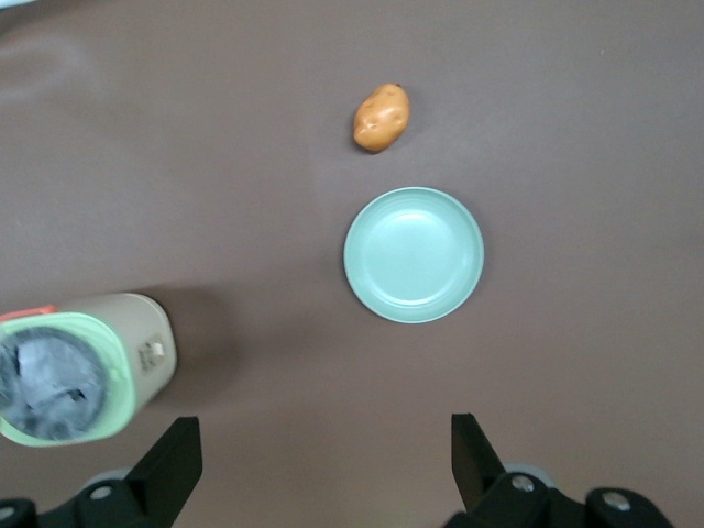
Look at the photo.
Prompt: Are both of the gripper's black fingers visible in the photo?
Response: Yes, both black fingers can be seen along the bottom edge.

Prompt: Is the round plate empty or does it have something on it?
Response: The plate is empty.

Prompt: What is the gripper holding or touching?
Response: Nothing.

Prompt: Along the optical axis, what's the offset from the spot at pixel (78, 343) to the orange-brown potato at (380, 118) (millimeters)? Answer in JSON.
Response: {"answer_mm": 78}

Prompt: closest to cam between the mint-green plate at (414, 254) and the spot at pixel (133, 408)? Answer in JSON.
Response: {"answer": "spot at pixel (133, 408)"}

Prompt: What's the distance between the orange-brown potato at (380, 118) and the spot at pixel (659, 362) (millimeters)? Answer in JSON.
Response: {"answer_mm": 566}

